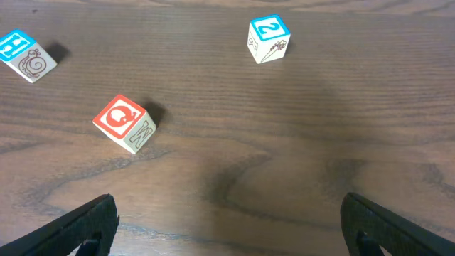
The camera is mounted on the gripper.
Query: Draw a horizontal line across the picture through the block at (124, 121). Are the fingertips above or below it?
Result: Below.
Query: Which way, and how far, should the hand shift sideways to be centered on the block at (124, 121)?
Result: Left 0.076 m.
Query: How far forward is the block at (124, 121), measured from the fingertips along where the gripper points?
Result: 0.085 m.
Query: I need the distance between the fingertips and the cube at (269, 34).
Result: 0.169 m.
